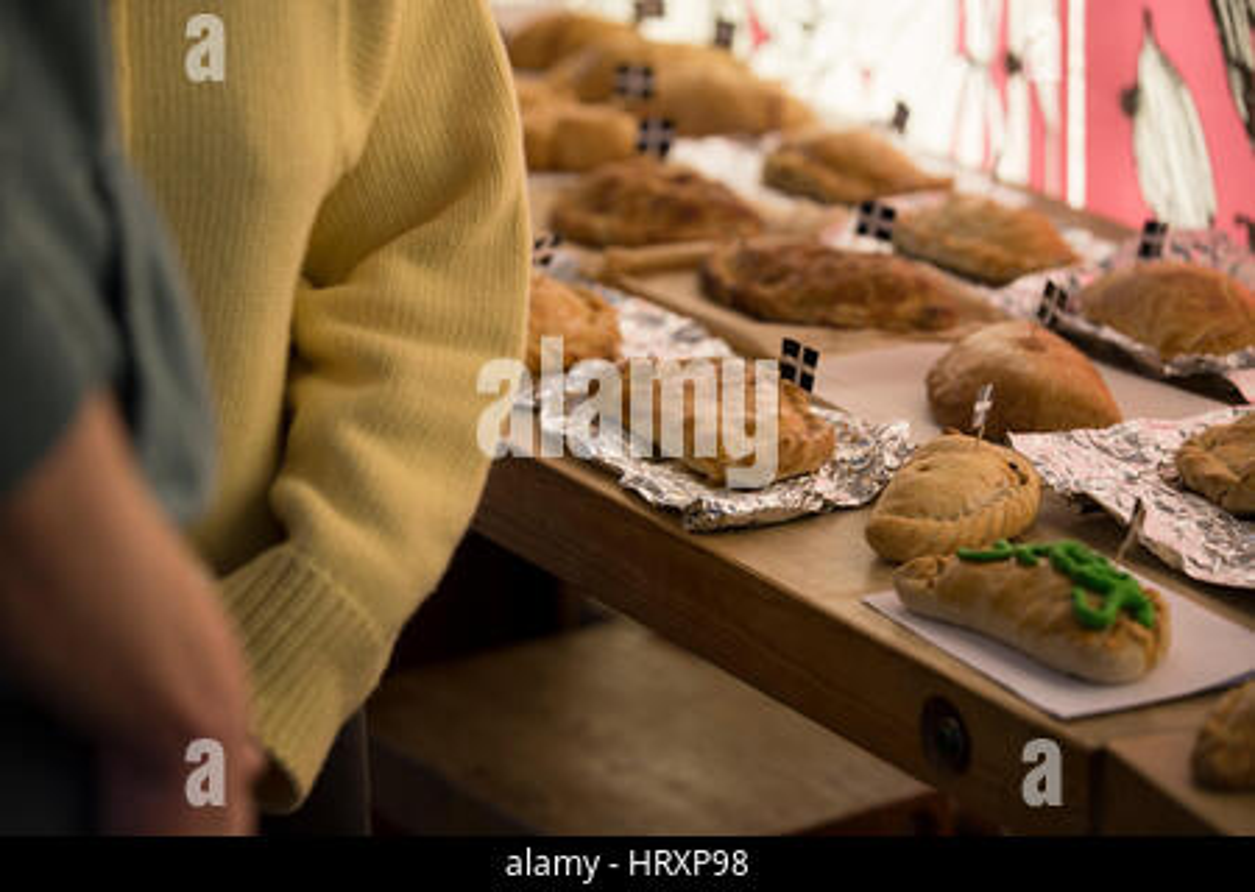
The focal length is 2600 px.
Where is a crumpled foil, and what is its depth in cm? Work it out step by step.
Position in the image: (687, 486)
Edge pixels: (542, 377), (874, 494)
Size in pixels = √((874 − 542)² + (494 − 377)²) = 352 px
Real size ≈ 24.1 cm
Distance from the camera = focal length × real size / size in pixels = 2600 × 24.1 / 352 = 178.0 cm
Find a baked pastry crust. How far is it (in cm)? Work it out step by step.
Position in the image: (835, 288)
Edge pixels: (704, 268), (997, 313)
Size in pixels = √((997 − 704)² + (313 − 268)²) = 296 px
Real size ≈ 24.4 cm
Distance from the camera = focal length × real size / size in pixels = 2600 × 24.4 / 296 = 214.3 cm
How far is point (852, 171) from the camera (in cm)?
258.5
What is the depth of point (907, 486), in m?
1.682
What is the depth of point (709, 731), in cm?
243.0
